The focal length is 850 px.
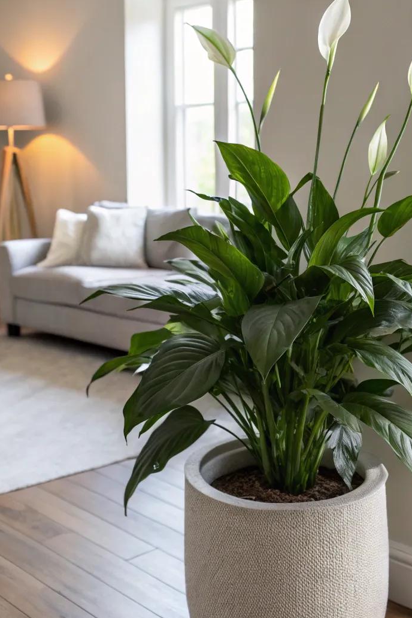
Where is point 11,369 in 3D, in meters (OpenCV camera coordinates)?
(-1.07, 0.33, 4.73)

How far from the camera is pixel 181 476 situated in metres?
3.06

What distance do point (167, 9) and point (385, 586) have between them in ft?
16.0

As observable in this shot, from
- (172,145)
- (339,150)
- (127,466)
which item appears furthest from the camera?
(172,145)

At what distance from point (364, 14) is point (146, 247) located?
11.2 ft

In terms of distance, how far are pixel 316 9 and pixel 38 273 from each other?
3.54 m

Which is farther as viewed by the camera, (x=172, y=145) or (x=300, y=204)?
(x=172, y=145)

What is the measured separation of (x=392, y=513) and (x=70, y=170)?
465cm

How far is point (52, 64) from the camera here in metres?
6.37

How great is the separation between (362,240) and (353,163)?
60 cm

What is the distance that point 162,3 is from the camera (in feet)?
19.2

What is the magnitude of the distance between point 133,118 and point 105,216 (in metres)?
0.83

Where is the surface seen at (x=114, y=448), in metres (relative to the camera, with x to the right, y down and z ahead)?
(-0.36, 0.55, 3.37)

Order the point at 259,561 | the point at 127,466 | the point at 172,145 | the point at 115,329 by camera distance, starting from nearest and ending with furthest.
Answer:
the point at 259,561
the point at 127,466
the point at 115,329
the point at 172,145

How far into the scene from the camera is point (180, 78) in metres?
5.92

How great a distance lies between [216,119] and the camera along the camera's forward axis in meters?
5.56

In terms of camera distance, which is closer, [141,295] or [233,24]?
[141,295]

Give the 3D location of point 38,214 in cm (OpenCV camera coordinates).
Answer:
(-133, -75, 675)

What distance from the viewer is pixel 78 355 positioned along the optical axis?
510 cm

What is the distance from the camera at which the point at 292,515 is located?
1627 mm

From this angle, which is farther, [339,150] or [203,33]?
[339,150]

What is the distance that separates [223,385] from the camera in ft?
5.89

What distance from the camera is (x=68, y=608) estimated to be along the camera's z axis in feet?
7.10
